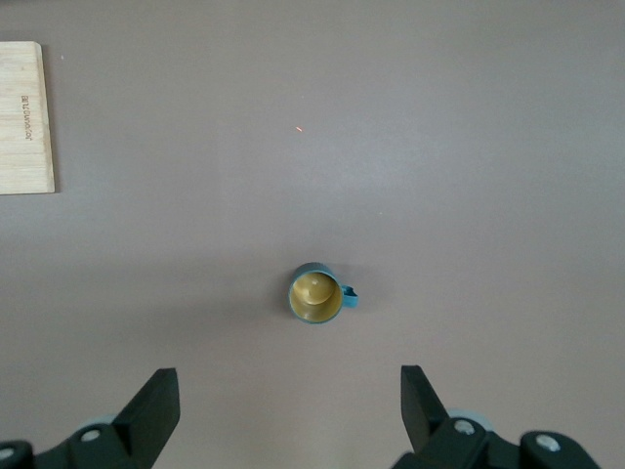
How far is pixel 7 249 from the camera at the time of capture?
2.087 feet

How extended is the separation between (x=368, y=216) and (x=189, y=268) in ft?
1.039

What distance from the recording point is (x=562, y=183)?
640mm

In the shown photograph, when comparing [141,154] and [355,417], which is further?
[355,417]

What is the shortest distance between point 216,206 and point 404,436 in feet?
1.730

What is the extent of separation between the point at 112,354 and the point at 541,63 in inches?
34.69

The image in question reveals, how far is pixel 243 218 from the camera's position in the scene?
638 millimetres

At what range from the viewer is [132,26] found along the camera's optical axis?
0.607 meters

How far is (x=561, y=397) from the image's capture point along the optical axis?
67.5cm

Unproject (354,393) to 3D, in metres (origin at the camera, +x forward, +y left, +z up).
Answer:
(0.669, -0.070, -0.279)

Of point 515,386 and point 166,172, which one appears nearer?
point 166,172

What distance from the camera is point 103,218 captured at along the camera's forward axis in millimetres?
634

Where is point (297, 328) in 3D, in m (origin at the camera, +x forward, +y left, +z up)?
(0.657, 0.030, -0.161)

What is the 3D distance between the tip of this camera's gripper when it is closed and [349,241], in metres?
0.488

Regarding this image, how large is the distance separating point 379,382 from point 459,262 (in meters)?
0.254

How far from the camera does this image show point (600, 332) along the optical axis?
2.183 feet

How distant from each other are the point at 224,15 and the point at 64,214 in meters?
0.424

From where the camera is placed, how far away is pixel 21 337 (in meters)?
0.651

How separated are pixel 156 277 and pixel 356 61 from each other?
0.494 meters

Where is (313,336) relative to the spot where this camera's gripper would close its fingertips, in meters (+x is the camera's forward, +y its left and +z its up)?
(0.495, -0.009, -0.115)

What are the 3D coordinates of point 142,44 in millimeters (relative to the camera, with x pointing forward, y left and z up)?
(610, 281, 312)

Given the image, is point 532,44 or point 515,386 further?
point 515,386

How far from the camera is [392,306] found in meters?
0.655

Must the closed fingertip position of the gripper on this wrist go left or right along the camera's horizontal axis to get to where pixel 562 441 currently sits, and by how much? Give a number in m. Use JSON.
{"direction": "right", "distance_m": 0.073}

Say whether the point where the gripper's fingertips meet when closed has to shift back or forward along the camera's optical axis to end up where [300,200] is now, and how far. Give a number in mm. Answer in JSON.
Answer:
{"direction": "forward", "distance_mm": 473}
